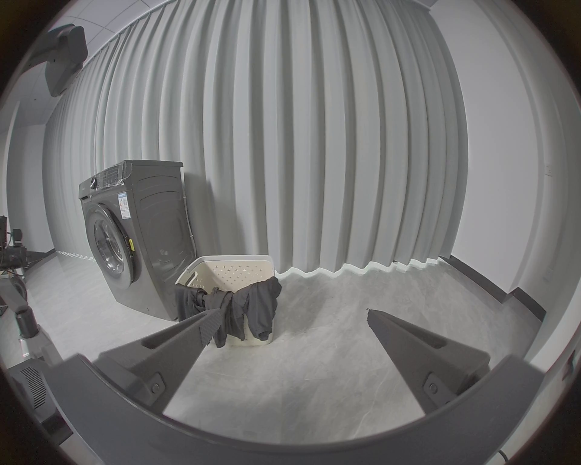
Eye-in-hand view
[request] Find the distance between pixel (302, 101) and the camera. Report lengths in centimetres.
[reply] 80.5 cm
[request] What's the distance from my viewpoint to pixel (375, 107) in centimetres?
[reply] 77.3 cm
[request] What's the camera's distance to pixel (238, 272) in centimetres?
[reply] 74.6 cm
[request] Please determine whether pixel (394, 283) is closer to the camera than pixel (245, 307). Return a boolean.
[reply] false
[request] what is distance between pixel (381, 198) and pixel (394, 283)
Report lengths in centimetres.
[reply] 62.8 cm
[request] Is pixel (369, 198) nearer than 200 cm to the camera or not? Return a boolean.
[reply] true
